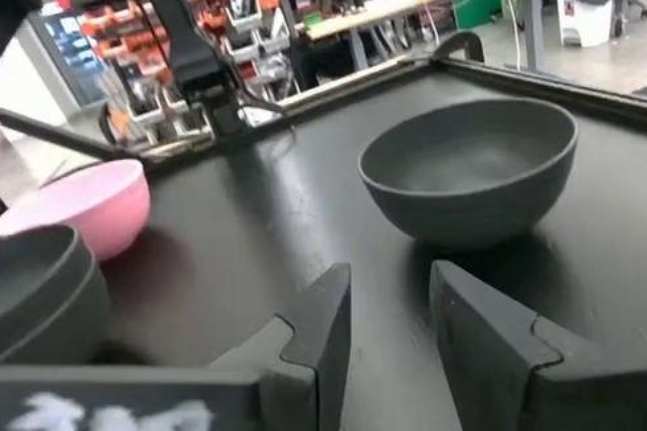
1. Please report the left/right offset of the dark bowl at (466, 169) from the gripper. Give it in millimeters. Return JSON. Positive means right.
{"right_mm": 89}
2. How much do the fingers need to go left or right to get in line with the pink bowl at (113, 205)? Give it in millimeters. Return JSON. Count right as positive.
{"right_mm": -246}
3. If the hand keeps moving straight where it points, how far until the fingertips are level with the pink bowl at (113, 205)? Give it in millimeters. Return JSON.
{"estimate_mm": 304}
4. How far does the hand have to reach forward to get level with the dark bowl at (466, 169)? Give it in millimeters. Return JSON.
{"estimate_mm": 254}
